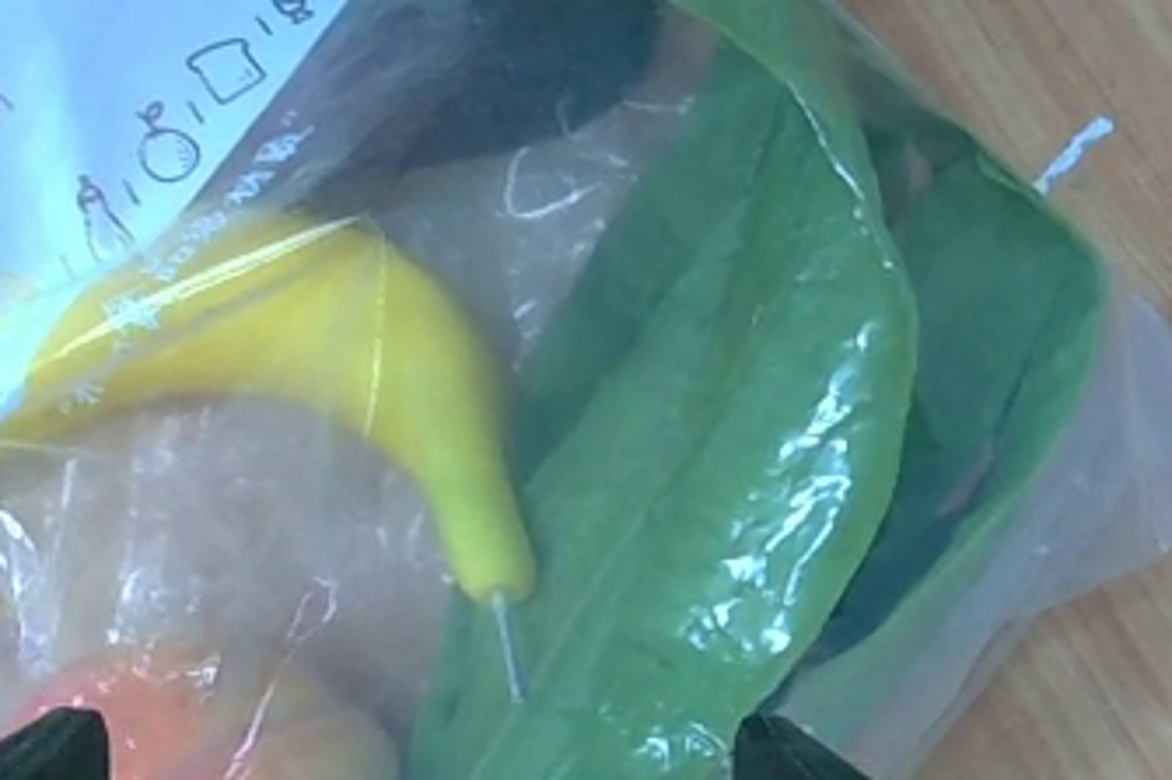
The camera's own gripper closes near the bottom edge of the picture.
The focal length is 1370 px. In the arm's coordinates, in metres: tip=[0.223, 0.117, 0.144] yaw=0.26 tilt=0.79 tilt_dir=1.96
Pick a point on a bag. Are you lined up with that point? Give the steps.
Bag: pixel (246, 250)
Spot straight below the gripper: (497, 647)
Offset right in the image ~ -0.036 m
Offset up in the image ~ 0.063 m
Image right, in the arm's axes = (cos(yaw), sin(yaw)) = (cos(0.26), sin(0.26)) = (0.966, 0.257)
Image up, in the arm's axes = (-sin(yaw), cos(yaw)) = (-0.257, 0.966)
Move = offset right * image right + offset up * image up = -0.036 * (0.966, 0.257) + 0.063 * (-0.257, 0.966) = (-0.051, 0.052) m
Goal = tip + move = (0.223, 0.117) + (-0.051, 0.052) = (0.172, 0.169) m
Distance to move = sqrt((-0.051)**2 + 0.052**2) = 0.073 m
Lined up (within 0.02 m)? 0.073 >= 0.02, so no
